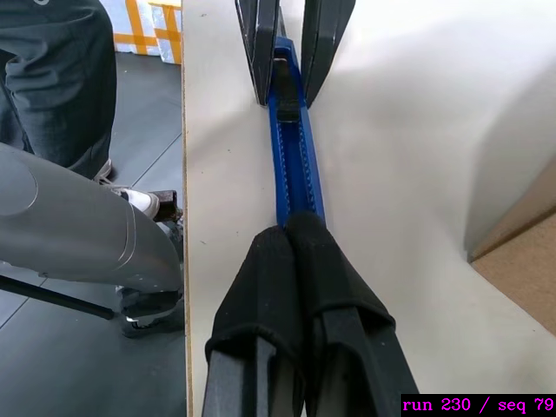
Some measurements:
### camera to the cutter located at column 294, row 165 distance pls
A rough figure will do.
I'd estimate 0.12 m.

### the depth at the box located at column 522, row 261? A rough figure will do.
Roughly 0.10 m from the viewpoint.

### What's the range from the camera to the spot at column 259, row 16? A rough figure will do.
Roughly 0.12 m.

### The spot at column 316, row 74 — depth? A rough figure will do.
0.13 m from the camera.

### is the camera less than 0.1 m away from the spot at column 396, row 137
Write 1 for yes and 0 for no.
0

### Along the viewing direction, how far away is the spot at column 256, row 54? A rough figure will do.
About 0.13 m from the camera.

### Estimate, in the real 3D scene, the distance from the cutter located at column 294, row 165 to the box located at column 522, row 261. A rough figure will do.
Roughly 0.08 m in a straight line.

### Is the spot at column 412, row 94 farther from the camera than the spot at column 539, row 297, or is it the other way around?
That would be the spot at column 412, row 94.

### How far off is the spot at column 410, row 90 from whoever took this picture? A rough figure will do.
0.16 m.

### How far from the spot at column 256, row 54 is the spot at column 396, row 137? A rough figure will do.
approx 0.07 m

